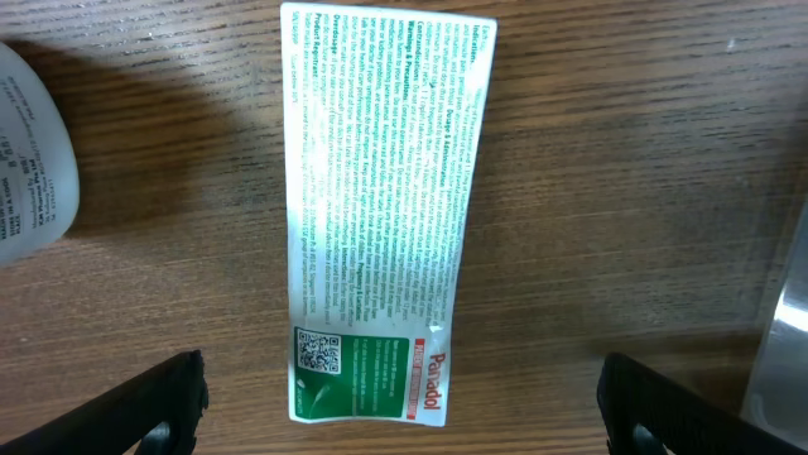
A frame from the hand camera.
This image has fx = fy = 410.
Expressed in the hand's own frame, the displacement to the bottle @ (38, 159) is 10 cm to the left, 4 cm up and 4 cm forward.
